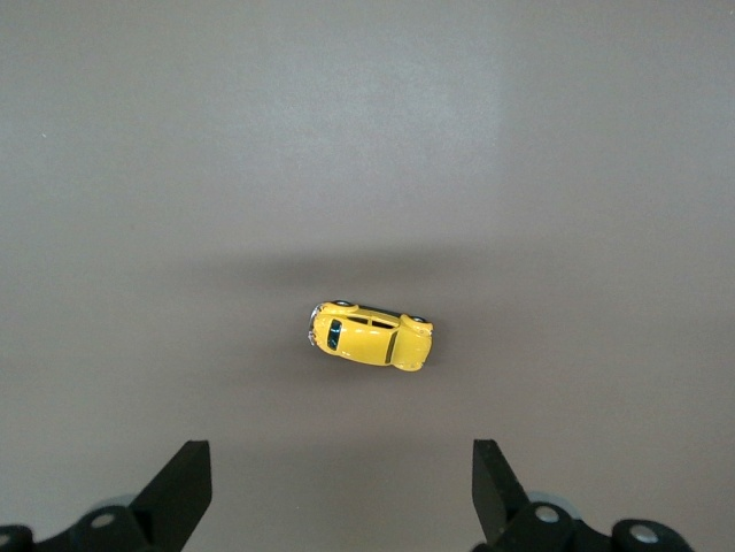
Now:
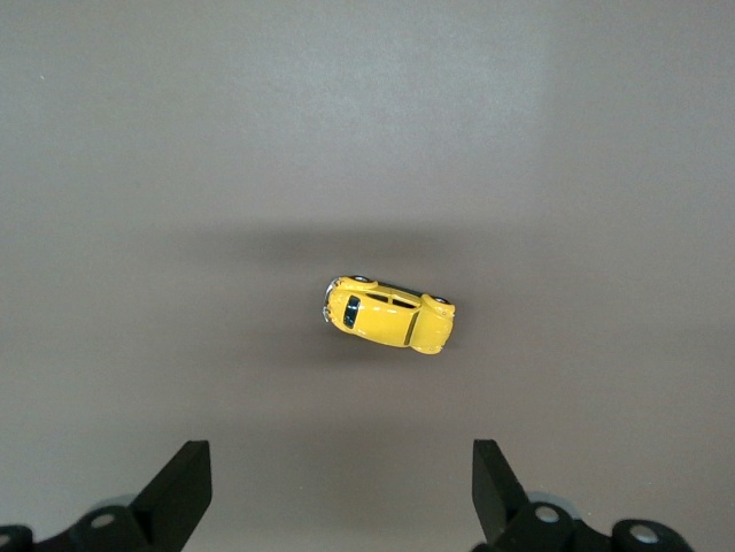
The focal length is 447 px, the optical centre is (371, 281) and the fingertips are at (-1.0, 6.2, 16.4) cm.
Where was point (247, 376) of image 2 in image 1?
[240, 400]
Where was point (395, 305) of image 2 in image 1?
[375, 326]
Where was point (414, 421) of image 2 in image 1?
[402, 436]
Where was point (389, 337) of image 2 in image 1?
[371, 357]
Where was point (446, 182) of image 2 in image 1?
[417, 208]
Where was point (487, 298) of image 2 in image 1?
[465, 314]
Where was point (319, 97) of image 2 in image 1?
[295, 139]
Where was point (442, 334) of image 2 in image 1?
[422, 351]
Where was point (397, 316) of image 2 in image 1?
[378, 337]
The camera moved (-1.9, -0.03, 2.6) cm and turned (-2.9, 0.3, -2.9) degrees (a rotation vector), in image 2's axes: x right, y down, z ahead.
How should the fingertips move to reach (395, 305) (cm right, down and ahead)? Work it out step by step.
Same point in image 1: (375, 326)
Lens distortion: small
Corrected for the turn = (375, 326) rotated by (2.9, -0.3, 2.9) degrees = (371, 303)
Parallax in x = 371 − 395 = -24 px
Pixels from centre = 371 − 371 = 0 px
Depth = (focal length × move right − pixels from centre × move ahead) / parallax = (447 × (-1.9) − 0 × 2.6) / (-24) = (-849.3 − 0) / (-24) = -849.3 / (-24) = 35.4 cm
Right of the camera = (x − centre x) × depth / focal length = (395 − 371) × 35.4 / 447 = 1.9 cm
Down from the camera = (y − centre y) × depth / focal length = (305 − 281) × 35.4 / 447 = 1.9 cm
From the fingertips = (right, down, depth) − fingertips = (1.9, 1.9, 35.4) − (-1.0, 6.2, 16.4) = (2.9, -4.3, 19.0) cm
Between the fingers? no
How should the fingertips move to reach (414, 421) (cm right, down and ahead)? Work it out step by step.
Same point in image 1: (402, 436)
Lens distortion: small
Corrected for the turn = (402, 436) rotated by (2.9, -0.3, 2.9) degrees = (392, 412)
Parallax in x = 392 − 414 = -22 px
Pixels from centre = 392 − 371 = 21 px
Depth = (focal length × move right − pixels from centre × move ahead) / parallax = (447 × (-1.9) − 21 × 2.6) / (-22) = (-849.3 − 54.6) / (-22) = -903.9 / (-22) = 41.1 cm
Right of the camera = (x − centre x) × depth / focal length = (414 − 371) × 41.1 / 447 = 4.0 cm
Down from the camera = (y − centre y) × depth / focal length = (421 − 281) × 41.1 / 447 = 12.9 cm
From the fingertips = (right, down, depth) − fingertips = (4.0, 12.9, 41.1) − (-1.0, 6.2, 16.4) = (5.0, 6.7, 24.7) cm
Between the fingers? no
